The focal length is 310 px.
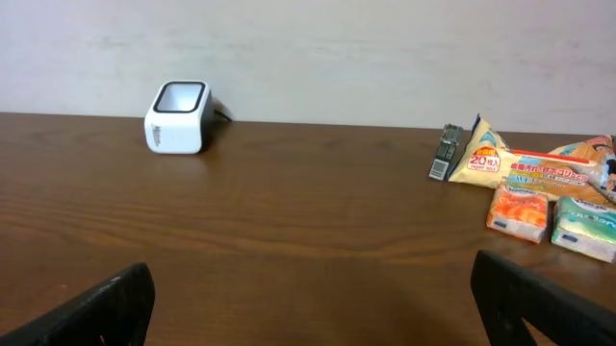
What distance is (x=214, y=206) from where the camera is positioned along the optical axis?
39.3 centimetres

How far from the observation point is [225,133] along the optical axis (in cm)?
57.5

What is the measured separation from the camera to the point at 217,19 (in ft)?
1.666

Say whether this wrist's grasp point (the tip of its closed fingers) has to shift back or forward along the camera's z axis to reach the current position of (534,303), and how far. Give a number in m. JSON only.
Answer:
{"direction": "back", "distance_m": 0.025}

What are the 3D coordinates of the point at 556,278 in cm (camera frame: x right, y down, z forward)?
(24.7, 10.5, 30.4)

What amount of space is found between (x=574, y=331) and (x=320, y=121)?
54.7 cm

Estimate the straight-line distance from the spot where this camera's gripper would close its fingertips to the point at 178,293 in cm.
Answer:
23.5

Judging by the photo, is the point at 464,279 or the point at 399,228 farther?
the point at 399,228

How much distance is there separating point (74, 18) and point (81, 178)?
293 millimetres

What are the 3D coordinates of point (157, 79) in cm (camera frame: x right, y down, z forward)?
(-27.1, -17.0, 56.9)

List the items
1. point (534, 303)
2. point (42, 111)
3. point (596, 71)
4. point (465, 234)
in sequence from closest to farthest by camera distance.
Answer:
point (534, 303) < point (465, 234) < point (596, 71) < point (42, 111)

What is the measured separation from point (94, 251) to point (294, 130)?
37.1cm

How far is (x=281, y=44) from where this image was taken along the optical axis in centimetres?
52.1

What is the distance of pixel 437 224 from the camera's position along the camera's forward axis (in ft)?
1.209

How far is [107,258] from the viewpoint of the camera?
0.317 meters

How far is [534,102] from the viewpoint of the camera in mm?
550

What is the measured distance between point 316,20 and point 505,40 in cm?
30.6

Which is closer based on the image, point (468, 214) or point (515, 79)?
point (468, 214)

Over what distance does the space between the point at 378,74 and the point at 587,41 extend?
12.86 inches

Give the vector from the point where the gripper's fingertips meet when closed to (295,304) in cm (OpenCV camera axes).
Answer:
(-0.8, 8.3, 18.2)

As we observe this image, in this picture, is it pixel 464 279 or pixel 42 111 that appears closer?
pixel 464 279

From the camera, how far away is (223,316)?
0.871 ft

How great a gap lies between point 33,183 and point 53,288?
8.80 inches

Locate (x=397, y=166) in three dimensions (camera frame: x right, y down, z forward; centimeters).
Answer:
(14.3, -0.8, 48.1)

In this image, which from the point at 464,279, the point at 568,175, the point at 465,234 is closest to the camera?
the point at 464,279

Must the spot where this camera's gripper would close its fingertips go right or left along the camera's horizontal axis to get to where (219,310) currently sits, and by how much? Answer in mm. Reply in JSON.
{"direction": "left", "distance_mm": 74}

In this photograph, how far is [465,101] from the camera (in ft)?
1.815
